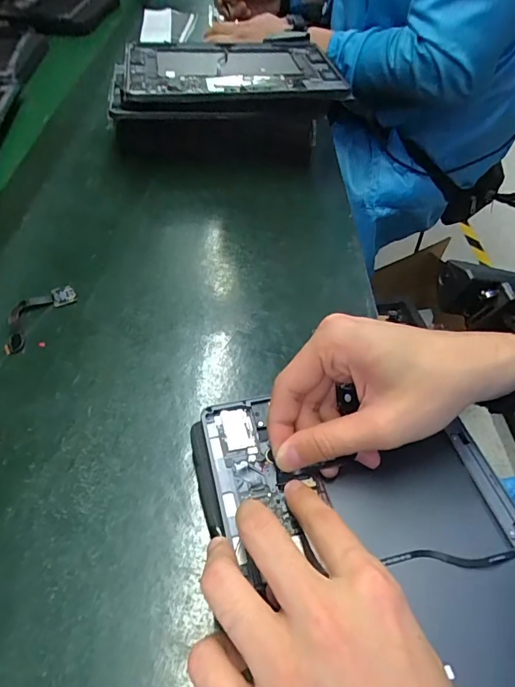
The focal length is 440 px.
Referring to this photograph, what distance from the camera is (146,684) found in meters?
0.217

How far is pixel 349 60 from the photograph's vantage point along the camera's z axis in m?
0.671

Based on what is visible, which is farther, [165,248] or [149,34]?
[149,34]

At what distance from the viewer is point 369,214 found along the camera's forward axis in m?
0.808

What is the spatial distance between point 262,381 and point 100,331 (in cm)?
14.3

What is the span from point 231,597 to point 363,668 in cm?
5.4

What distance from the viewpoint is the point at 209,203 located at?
1.688ft

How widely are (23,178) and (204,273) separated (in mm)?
257

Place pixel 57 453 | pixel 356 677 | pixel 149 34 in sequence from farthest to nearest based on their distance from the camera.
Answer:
pixel 149 34, pixel 57 453, pixel 356 677

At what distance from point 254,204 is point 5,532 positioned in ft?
1.325

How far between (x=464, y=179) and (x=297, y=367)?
75.0 centimetres

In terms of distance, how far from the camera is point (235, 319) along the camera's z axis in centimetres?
38.0

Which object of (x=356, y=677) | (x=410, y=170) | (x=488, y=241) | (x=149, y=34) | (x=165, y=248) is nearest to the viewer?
(x=356, y=677)

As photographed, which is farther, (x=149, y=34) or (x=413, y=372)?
(x=149, y=34)

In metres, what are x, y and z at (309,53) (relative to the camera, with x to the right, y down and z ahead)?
(0.073, -0.406, 0.617)

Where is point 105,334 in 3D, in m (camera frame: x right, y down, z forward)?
(-0.126, -0.007, 0.367)

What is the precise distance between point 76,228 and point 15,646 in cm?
36.7

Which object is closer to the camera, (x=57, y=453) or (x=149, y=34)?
(x=57, y=453)

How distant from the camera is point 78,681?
21.8 centimetres

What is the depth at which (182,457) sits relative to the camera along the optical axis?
11.76 inches

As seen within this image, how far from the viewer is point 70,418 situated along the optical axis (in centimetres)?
31.2

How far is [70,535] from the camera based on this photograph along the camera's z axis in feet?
0.857

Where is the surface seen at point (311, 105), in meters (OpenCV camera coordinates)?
(0.063, -0.278, 0.516)
